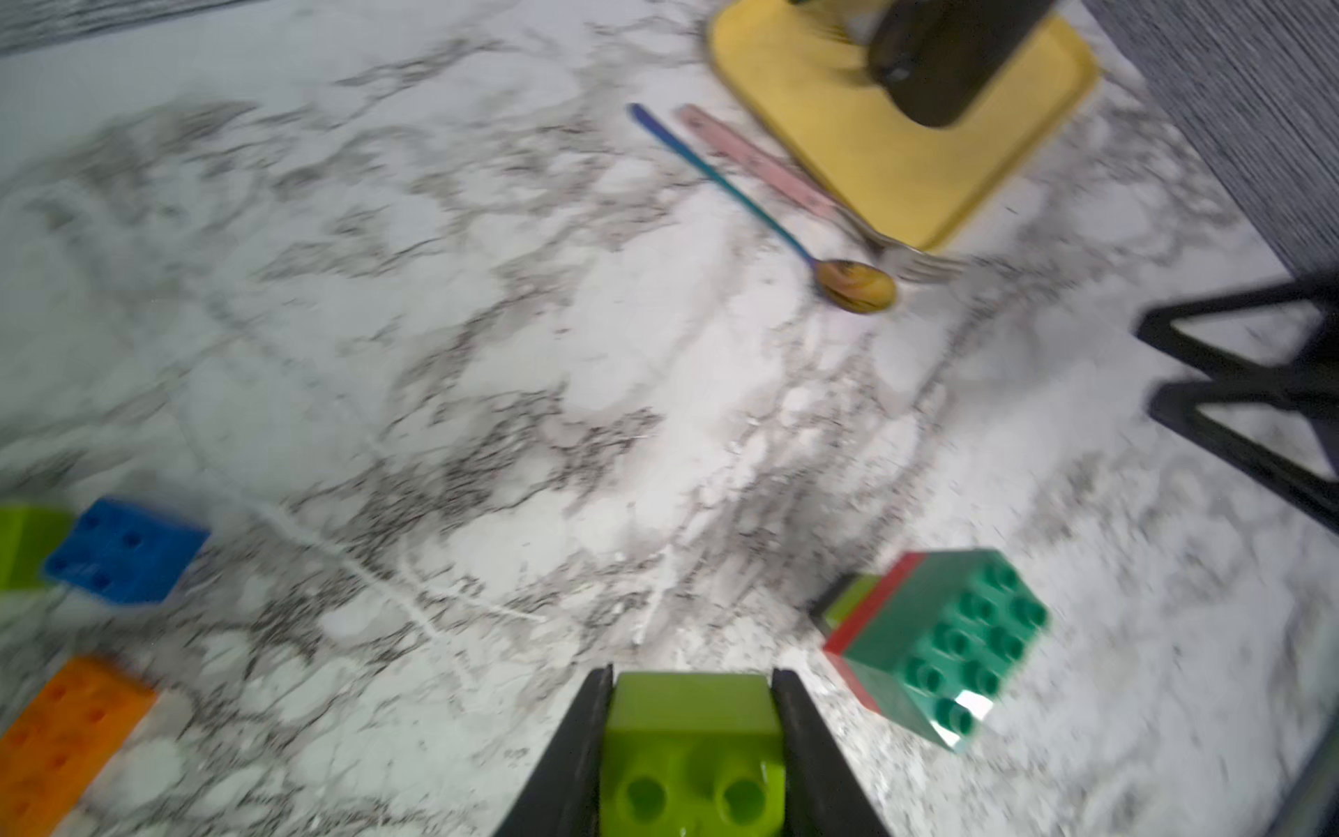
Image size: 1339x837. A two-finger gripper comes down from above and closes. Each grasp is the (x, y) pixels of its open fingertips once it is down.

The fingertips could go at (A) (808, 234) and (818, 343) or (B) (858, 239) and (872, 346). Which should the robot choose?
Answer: B

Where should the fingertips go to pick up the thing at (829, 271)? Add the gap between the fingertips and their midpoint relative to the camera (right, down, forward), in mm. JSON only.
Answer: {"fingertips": [[847, 327], [861, 254]], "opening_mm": 52, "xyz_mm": [108, -81, 296]}

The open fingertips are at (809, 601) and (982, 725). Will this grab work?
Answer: Yes

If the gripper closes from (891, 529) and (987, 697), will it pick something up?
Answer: Yes

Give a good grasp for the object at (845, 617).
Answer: [[848, 713], [971, 544]]

